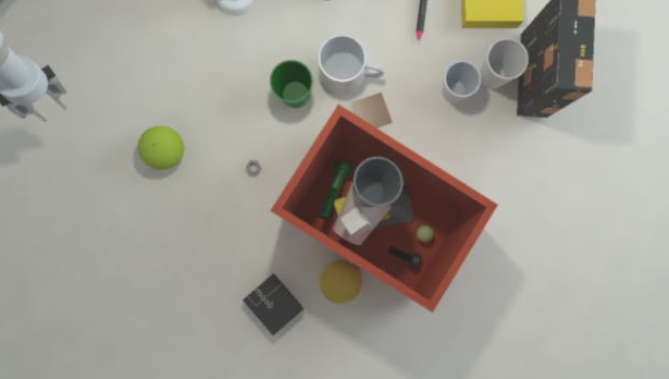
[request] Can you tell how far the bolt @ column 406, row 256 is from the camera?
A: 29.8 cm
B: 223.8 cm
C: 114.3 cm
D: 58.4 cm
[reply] C
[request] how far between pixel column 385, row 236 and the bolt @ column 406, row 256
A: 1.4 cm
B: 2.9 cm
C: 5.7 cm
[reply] C
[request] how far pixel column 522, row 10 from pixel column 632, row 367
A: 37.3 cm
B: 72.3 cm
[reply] B
